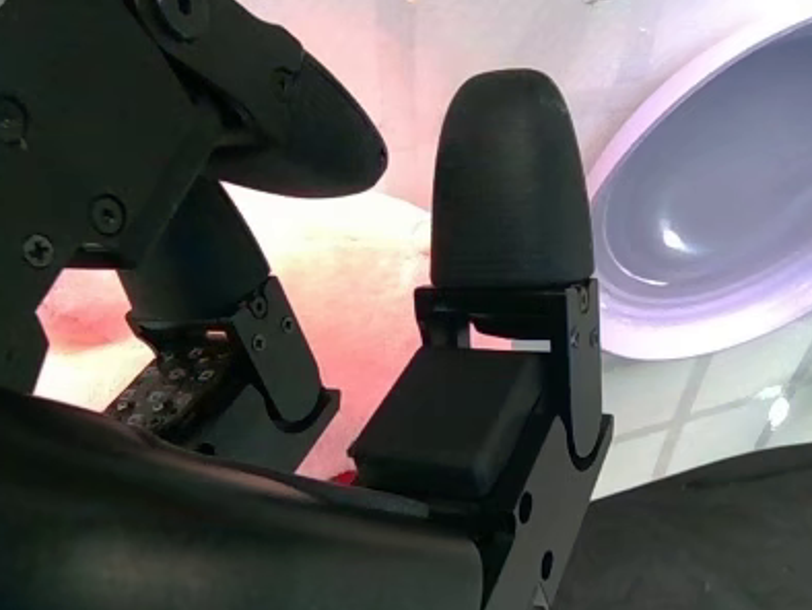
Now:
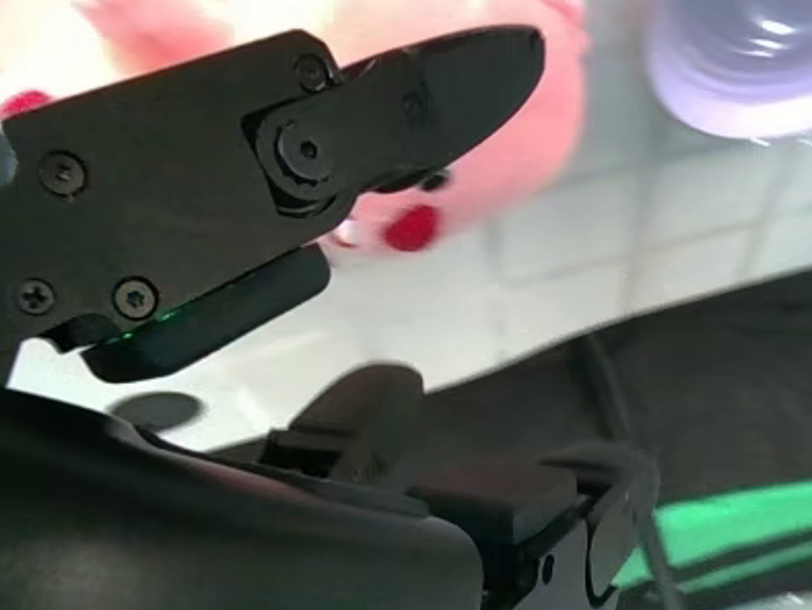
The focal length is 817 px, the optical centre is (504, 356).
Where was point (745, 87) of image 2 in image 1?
[656, 313]
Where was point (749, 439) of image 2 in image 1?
out of view
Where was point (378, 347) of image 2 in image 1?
hidden
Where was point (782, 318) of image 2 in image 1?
[696, 495]
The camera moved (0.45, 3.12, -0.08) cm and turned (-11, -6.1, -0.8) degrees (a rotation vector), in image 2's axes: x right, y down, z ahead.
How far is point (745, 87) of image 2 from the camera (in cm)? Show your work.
Same point in image 1: (656, 313)
Lens distortion: small
With the camera's turn undone = (656, 313) rotated by (11, 6.1, 0.8) degrees = (756, 152)
Disparity in y = 152 - 87 = 65 px
Pixels from centre = 152 - 356 = -204 px
Depth = (focal length × move down - pixels from centre × move ahead) / disparity = (817 × 3.12 - (-204) × (-0.08)) / 65 = (2549.04 - 16.32) / 65 = 2532.72 / 65 = 39.0 cm
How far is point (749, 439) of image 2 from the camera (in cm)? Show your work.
Same point in image 1: out of view, so can't triangulate
Depth by eye ≈ 92.6 cm
